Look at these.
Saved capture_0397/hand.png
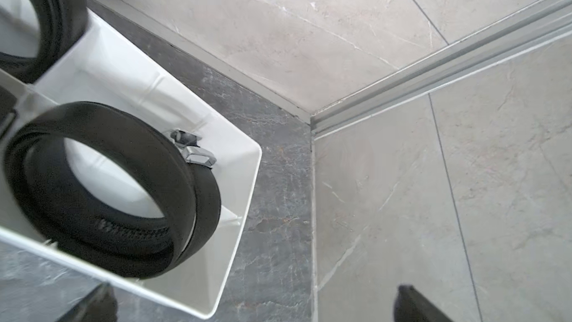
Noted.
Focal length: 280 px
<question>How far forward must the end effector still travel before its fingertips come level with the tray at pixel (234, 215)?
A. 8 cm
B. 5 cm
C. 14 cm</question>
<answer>C</answer>
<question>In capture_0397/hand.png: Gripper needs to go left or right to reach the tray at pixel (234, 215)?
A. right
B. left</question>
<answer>B</answer>
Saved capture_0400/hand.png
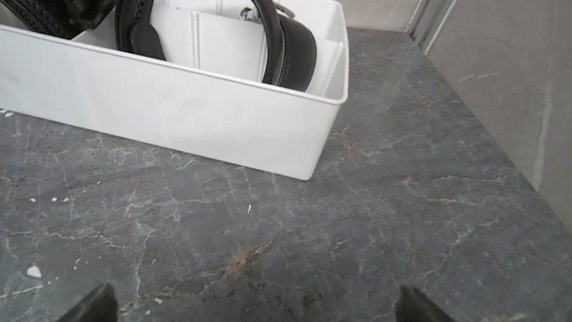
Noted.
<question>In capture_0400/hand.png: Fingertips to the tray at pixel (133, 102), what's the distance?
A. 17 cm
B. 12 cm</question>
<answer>A</answer>
